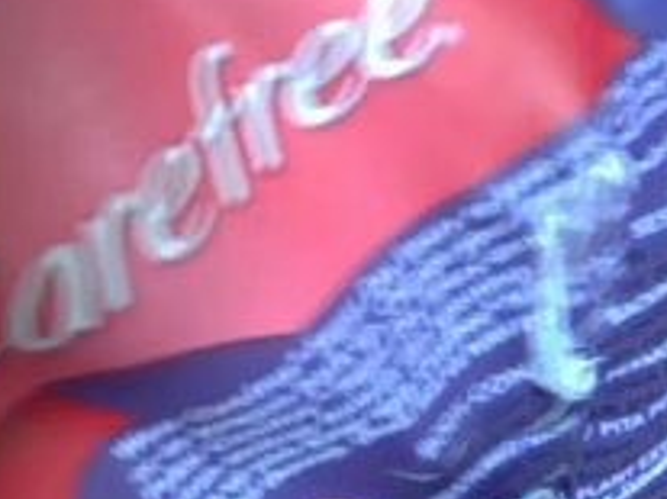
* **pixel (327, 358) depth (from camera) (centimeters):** 7.0
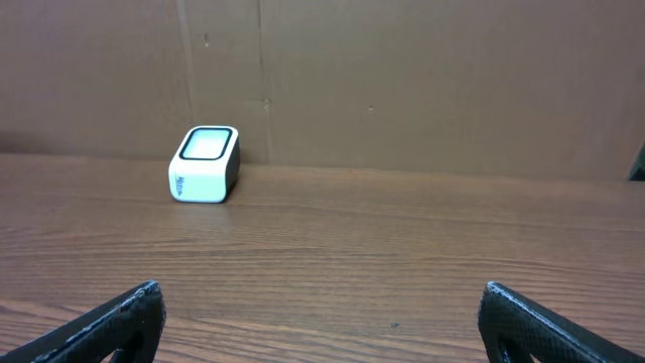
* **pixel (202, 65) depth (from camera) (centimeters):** 59.6
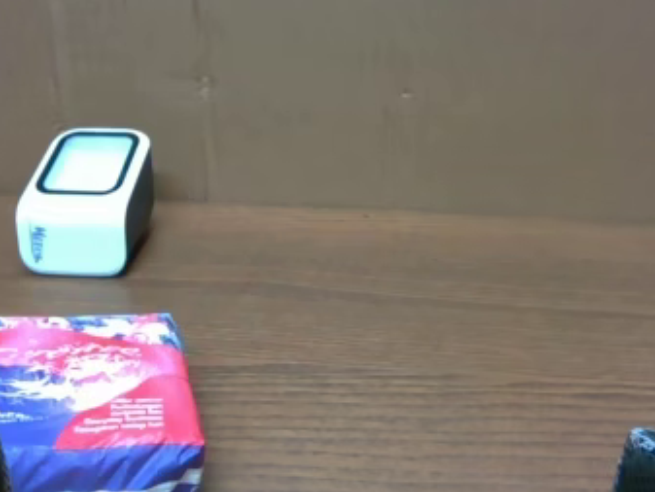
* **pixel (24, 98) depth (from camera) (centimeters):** 62.6
